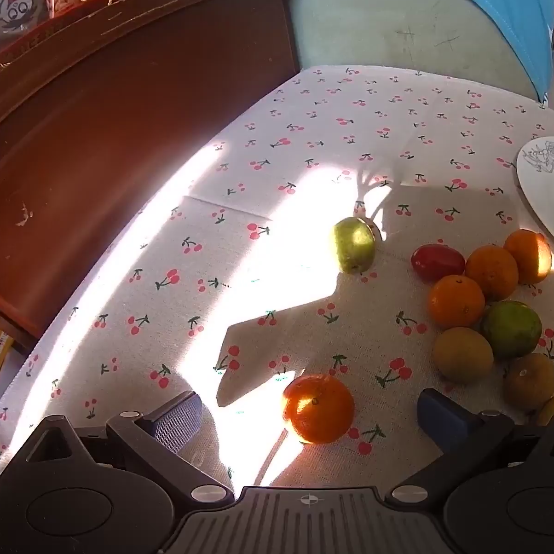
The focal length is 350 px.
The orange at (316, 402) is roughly 0.031 metres across.
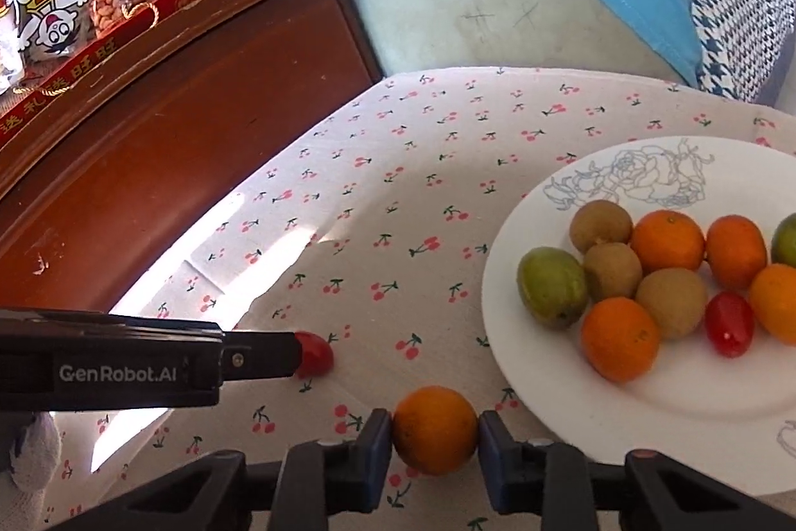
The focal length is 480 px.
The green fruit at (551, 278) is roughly 0.026 metres across.
